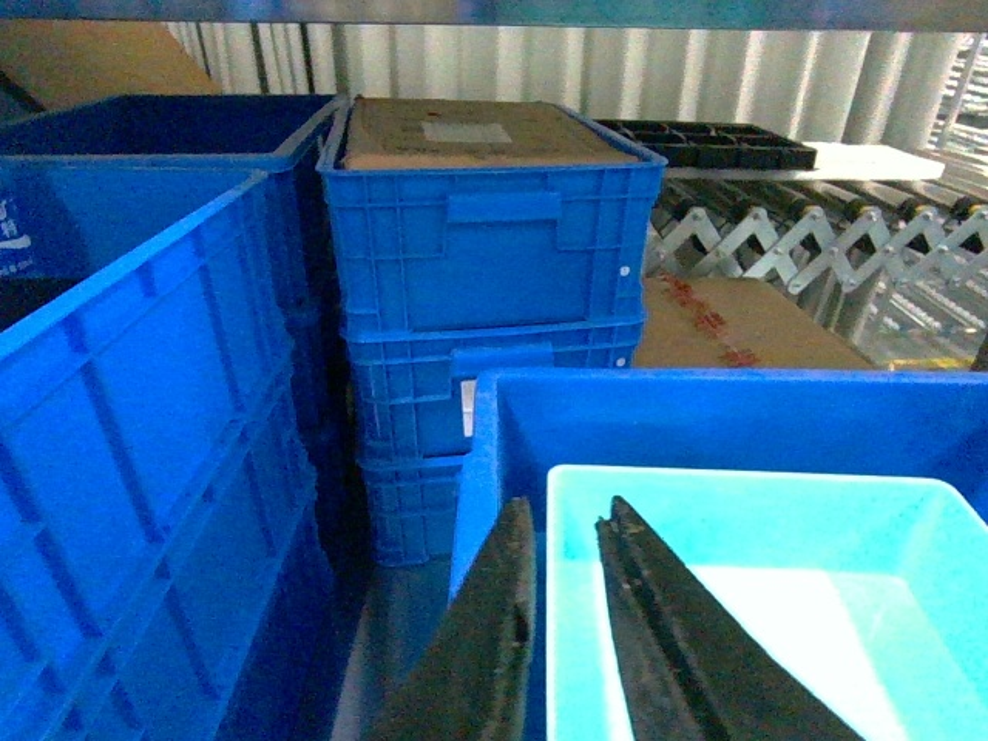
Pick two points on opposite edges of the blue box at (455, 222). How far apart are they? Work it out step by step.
Physical size ≈ 29.5 cm
Edge pixels: (333, 223), (647, 221)
Apparent size = √((647 - 333)² + (223 - 221)²) = 314 px
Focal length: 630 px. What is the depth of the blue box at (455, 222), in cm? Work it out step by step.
Distance from the camera = focal length · physical size / apparent size = 630 · 29.5 / 314 = 59.2 cm
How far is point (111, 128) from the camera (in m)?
0.871
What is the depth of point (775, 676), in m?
0.065
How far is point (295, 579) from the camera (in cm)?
60.8
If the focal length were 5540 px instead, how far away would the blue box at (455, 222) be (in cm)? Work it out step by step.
Distance from the camera = focal length · physical size / apparent size = 5540 · 29.5 / 314 = 520.5 cm
